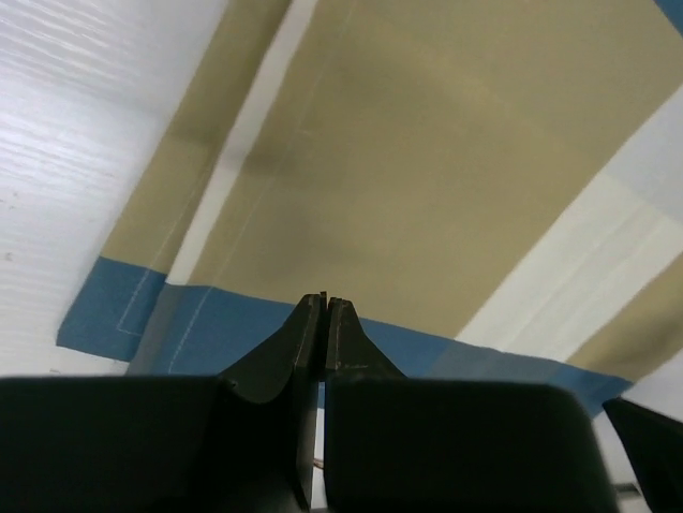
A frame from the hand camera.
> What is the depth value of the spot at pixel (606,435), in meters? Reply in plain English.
The distance from the camera to the spot at pixel (606,435) is 0.49 m.
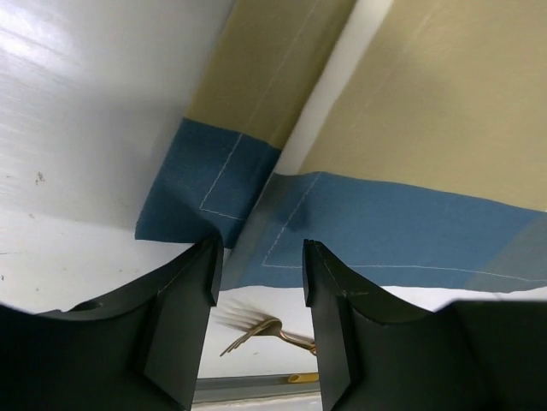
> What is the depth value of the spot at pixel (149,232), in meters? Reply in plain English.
The distance from the camera to the spot at pixel (149,232) is 0.13 m.
